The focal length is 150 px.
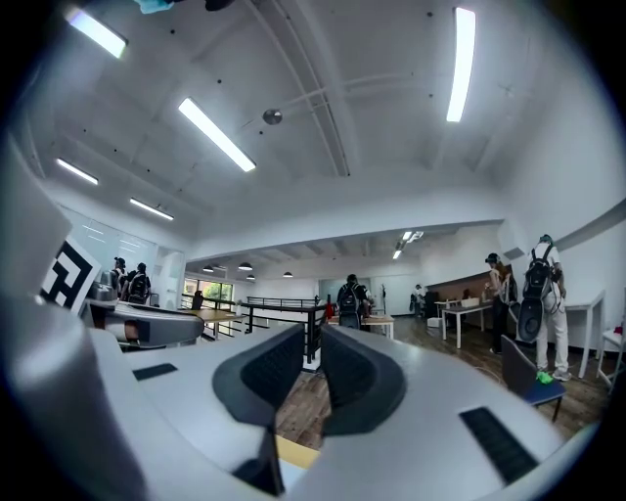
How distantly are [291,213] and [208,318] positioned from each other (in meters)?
2.490

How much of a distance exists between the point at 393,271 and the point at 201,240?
747.8 cm

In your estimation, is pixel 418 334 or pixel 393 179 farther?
pixel 418 334

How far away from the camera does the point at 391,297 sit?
5.958 metres

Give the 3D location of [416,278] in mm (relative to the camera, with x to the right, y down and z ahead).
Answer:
(4483, 1172, 5749)

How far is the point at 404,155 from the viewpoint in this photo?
2.204 meters

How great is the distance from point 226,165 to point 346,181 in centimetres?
257.2

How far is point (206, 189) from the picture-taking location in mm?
3278

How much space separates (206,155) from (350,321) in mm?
4111

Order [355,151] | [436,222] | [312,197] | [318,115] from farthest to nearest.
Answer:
[312,197]
[355,151]
[436,222]
[318,115]

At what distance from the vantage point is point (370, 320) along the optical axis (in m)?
2.512

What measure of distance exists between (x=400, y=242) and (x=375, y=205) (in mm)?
2960

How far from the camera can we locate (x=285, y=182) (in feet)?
10.546

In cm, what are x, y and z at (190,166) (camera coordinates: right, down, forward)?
(-280.1, -191.5, 245.6)

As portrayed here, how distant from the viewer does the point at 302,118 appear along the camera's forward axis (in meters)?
1.794

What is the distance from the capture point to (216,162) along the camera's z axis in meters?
2.517

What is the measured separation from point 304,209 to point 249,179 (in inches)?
62.35

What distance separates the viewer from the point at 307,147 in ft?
7.625

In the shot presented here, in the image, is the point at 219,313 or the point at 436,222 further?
the point at 219,313

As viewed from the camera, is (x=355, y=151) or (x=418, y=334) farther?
(x=418, y=334)

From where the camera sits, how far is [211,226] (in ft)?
13.674

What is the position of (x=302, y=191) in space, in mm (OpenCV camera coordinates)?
(-264, -1317, 3063)

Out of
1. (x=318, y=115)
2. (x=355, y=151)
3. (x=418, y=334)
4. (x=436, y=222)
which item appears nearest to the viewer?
(x=318, y=115)
